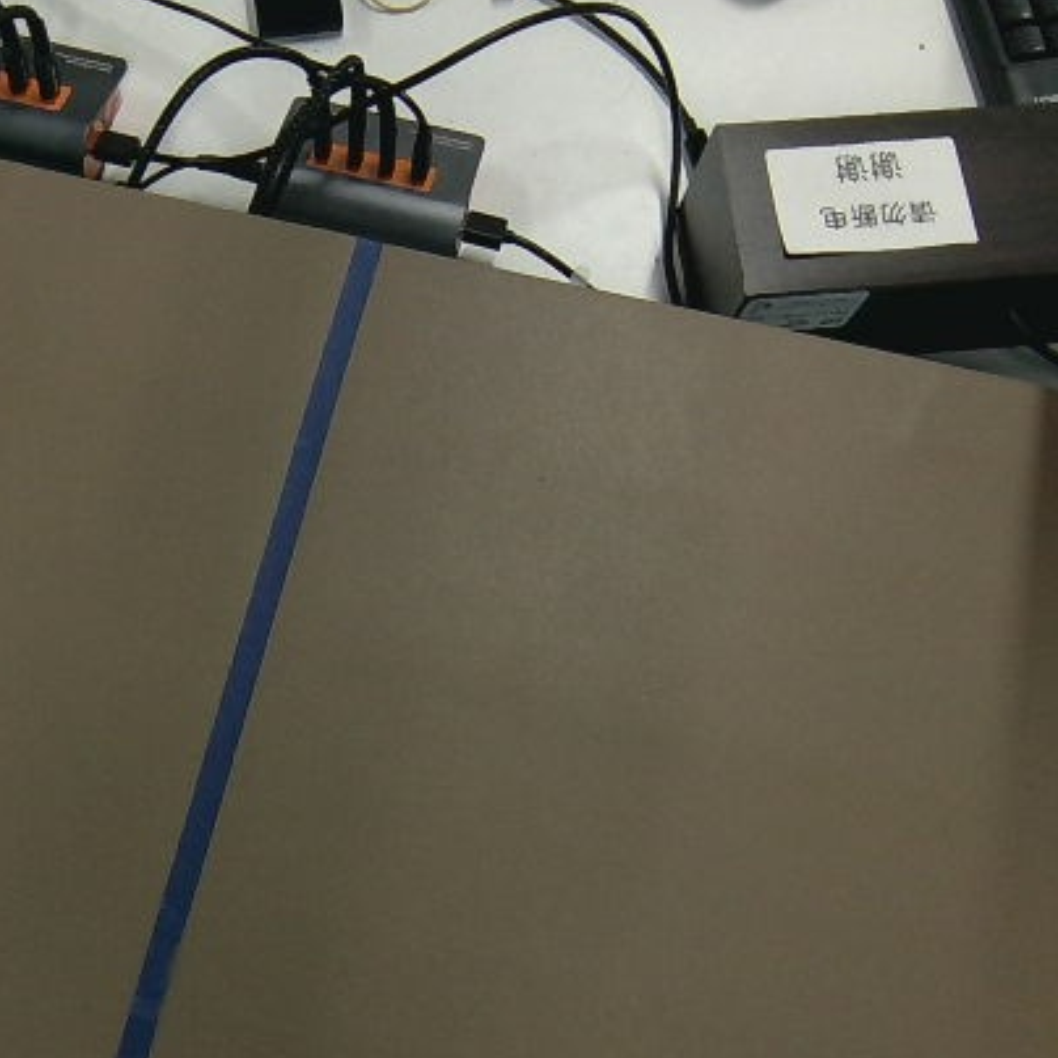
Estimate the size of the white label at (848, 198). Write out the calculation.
Actual size ≈ 8.0 cm
Opposite edges: (775, 205), (965, 188)
Size in the image = √((965 - 775)² + (205 - 188)²) = 191 px
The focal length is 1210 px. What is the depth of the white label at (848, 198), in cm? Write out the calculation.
Distance from the camera = focal length × actual size / size in the image = 1210 × 8.0 / 191 = 50.7 cm
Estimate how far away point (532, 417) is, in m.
0.438
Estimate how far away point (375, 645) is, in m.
0.417
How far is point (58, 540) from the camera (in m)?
0.426
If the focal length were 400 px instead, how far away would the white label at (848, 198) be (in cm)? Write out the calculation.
Distance from the camera = focal length × actual size / size in the image = 400 × 8.0 / 191 = 16.8 cm
